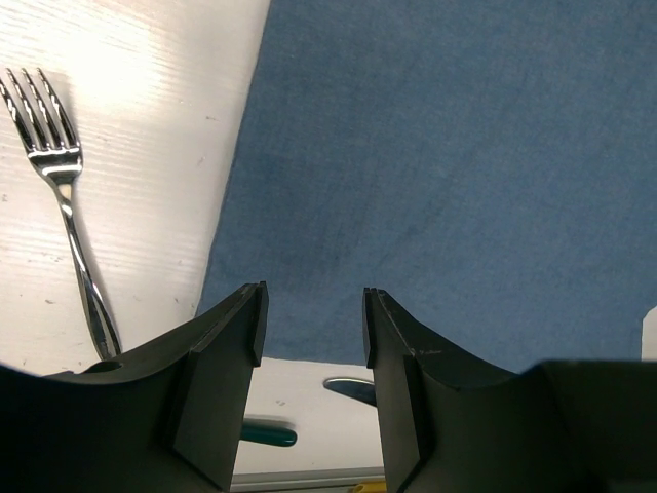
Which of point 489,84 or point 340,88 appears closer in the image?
point 340,88

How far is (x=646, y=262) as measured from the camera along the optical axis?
0.404 m

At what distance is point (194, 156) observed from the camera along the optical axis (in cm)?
24.4

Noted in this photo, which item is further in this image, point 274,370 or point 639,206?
point 639,206

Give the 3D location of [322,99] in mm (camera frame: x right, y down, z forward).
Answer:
(-4, -93, 248)

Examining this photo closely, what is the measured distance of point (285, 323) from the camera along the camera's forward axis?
0.306m

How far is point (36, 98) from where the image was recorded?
8.23 inches

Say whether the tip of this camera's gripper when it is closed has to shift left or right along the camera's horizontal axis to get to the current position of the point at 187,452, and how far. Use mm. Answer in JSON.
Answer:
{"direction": "left", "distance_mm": 21}

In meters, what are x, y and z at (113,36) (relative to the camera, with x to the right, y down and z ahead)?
(-0.112, -0.112, 0.208)

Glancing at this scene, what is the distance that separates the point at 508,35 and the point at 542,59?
3.4 centimetres

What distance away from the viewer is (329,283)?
0.997ft

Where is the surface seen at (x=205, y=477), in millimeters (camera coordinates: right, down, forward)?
(-27, 51, 89)

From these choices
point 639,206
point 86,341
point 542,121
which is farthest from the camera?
point 639,206

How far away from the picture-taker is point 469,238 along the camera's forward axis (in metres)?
0.326

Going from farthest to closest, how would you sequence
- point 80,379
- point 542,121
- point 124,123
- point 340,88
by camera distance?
point 542,121 → point 340,88 → point 124,123 → point 80,379

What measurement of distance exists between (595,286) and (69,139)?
45.4cm

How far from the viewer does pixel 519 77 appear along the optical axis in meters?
0.279

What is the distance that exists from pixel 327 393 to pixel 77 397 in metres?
0.329

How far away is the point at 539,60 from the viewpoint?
27.7cm

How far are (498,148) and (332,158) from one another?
0.423ft

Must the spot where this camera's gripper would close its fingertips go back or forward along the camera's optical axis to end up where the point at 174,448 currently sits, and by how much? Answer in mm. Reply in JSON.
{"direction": "back", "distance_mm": 78}

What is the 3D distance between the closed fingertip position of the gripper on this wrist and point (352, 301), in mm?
171

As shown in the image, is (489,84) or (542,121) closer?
(489,84)

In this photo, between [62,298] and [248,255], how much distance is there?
12.1 centimetres

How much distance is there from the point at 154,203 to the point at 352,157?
130 mm

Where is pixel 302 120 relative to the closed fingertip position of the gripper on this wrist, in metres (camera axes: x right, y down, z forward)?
(-0.010, -0.097, 0.100)

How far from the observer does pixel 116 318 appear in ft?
0.888
